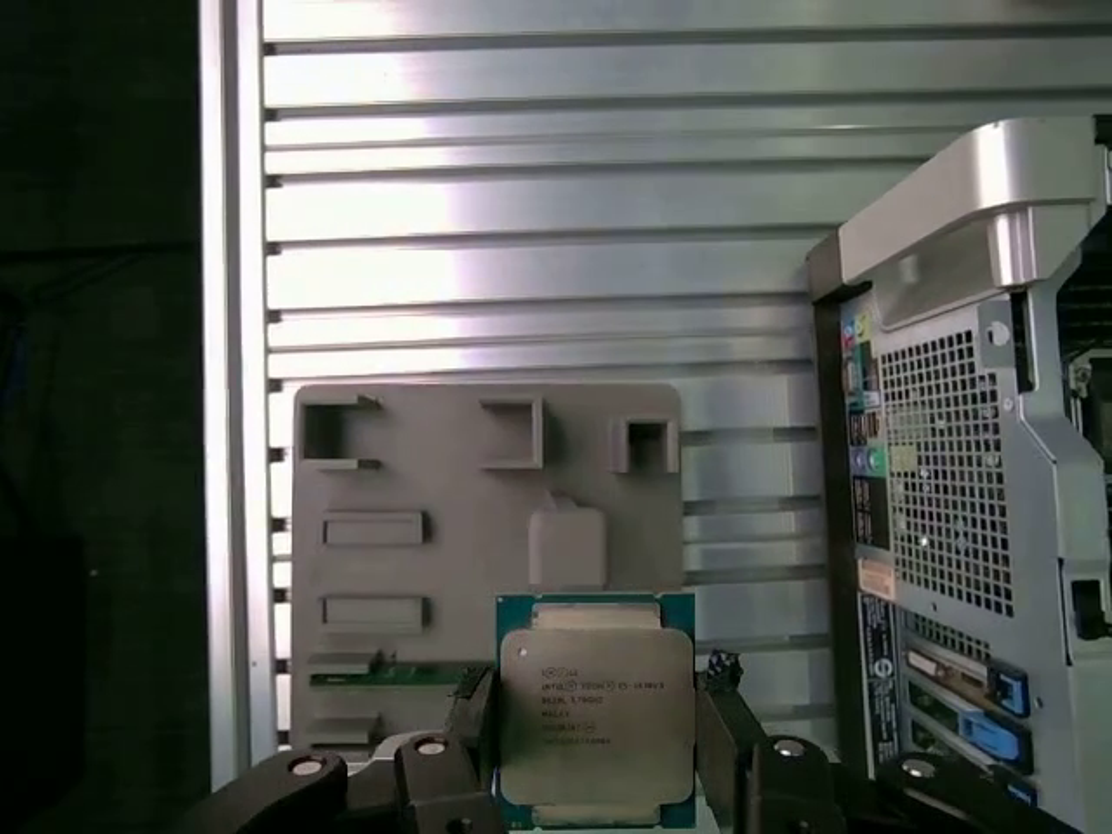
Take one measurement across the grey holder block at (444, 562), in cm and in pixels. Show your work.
Real span ~ 21.9 cm
Edge pixels: (292, 562), (683, 562)
Span in pixels = 683 - 292 = 391 px
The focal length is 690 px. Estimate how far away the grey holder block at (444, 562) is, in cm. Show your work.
Distance from the camera = focal length * real span / span in pixels = 690 * 21.9 / 391 = 38.6 cm
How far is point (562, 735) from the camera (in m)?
0.150
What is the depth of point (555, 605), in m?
0.160
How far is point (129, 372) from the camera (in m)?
1.229
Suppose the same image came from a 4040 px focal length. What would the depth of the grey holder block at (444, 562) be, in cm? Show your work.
Distance from the camera = focal length * real span / span in pixels = 4040 * 21.9 / 391 = 226.3 cm
